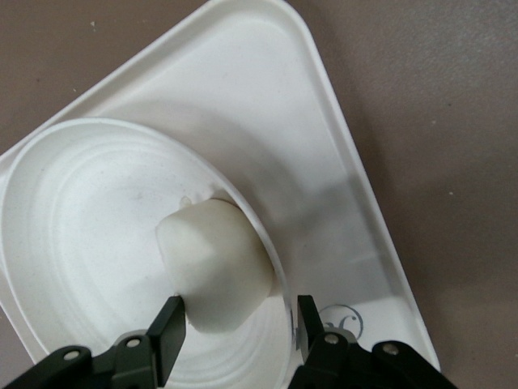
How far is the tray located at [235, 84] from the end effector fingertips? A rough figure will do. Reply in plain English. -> The distance separating the tray located at [235, 84] from the fingertips is 0.11 meters.
